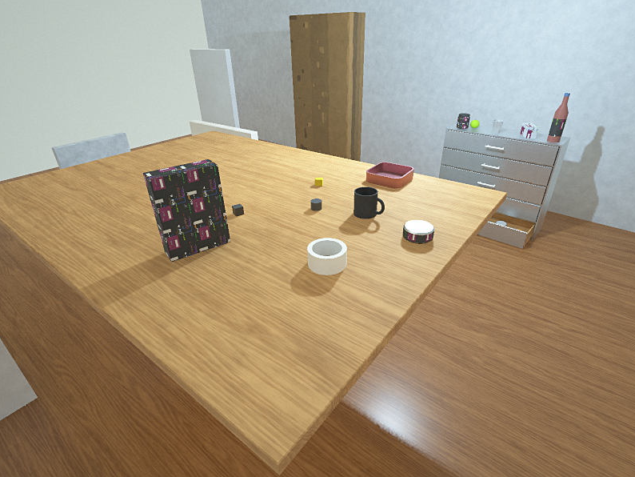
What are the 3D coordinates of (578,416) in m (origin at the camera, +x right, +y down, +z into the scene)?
(1.073, 0.731, 1.487)

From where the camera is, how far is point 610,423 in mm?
1456

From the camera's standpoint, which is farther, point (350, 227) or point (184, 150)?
point (184, 150)

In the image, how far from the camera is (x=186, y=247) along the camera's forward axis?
0.96m

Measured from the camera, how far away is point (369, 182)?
140.3 cm

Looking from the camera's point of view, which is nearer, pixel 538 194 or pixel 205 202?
pixel 205 202

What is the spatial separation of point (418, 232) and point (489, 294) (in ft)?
4.75

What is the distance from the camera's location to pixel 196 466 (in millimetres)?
1354

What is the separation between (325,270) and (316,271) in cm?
2.5

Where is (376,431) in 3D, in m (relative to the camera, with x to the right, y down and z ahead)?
(0.236, 0.775, 1.453)

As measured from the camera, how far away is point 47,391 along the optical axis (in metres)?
1.66

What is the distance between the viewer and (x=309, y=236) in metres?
1.05

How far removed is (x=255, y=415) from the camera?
1.863 ft

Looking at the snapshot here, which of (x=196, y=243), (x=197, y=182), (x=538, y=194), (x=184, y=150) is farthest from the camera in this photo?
(x=538, y=194)

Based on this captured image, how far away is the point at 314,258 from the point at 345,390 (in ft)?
1.10

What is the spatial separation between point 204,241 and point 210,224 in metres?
0.05

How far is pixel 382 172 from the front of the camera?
4.902 ft
